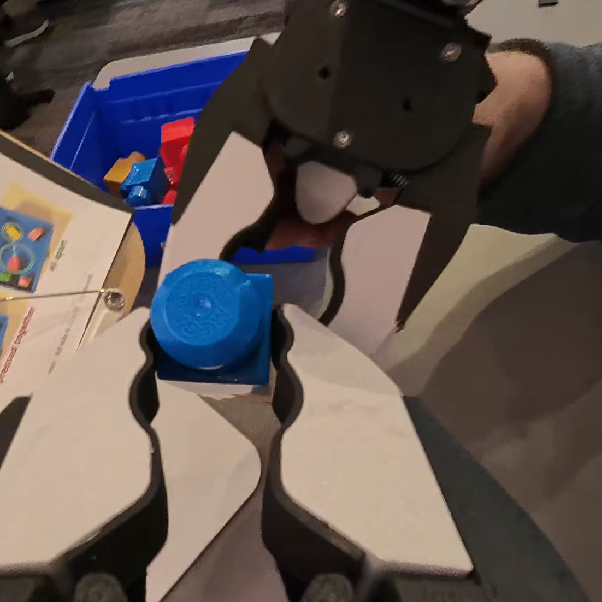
Question: Work out how far the blue bin near x=125, y=114 is from the camera's viewpoint. Use centimeters.
Answer: approximately 53.7 cm

Question: Say which is more distant from the camera: the point at x=148, y=574 or the blue block near x=204, y=318.
Answer: the point at x=148, y=574

Question: Need to know if the point at x=122, y=324 is further from the camera than the point at x=554, y=539. Answer yes or no.
Answer: no

Question: Say the depth of the point at x=251, y=130. Use centimeters.
Answer: approximately 16.7 cm

